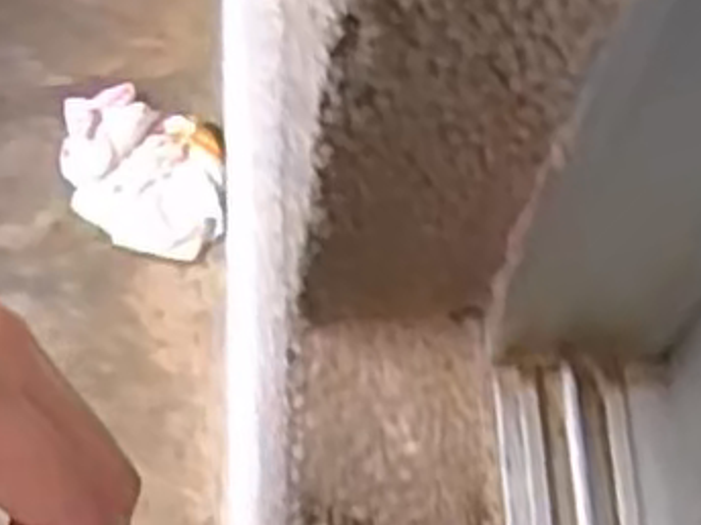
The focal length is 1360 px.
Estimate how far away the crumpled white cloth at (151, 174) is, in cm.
145.3
